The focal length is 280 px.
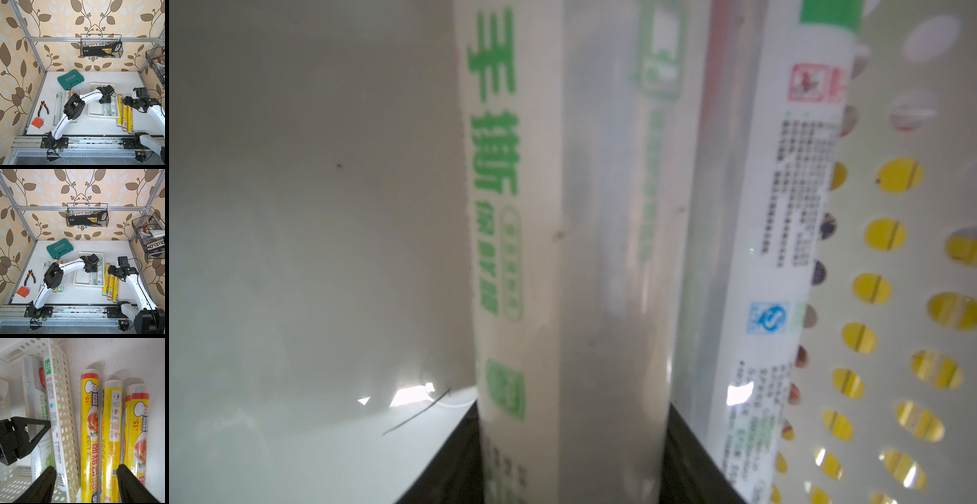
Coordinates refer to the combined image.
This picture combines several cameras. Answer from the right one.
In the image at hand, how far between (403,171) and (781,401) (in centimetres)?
12.7

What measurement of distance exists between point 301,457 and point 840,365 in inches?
6.92

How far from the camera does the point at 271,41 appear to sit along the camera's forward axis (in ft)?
0.22

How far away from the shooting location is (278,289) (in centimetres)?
8.0

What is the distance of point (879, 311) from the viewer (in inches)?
3.13

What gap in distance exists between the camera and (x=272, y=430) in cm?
8.9

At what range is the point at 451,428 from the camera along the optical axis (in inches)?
4.16

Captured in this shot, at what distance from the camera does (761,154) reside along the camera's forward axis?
6.6 cm

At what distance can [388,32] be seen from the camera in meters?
0.07

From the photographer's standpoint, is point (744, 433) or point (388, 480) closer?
point (744, 433)

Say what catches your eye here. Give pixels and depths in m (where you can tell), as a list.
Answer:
- inner roll (572, 260)
- outer roll (781, 218): 0.069 m

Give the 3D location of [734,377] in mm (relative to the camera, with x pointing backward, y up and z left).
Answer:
(-78, -33, -45)

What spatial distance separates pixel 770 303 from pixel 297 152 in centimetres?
13.0

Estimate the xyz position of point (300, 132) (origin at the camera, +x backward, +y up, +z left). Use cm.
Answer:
(-7.3, 2.9, 7.1)

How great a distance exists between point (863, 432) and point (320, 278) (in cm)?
16.9

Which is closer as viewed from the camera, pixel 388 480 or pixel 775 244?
pixel 775 244

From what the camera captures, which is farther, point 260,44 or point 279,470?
point 279,470

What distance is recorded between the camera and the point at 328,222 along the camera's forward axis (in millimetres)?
79
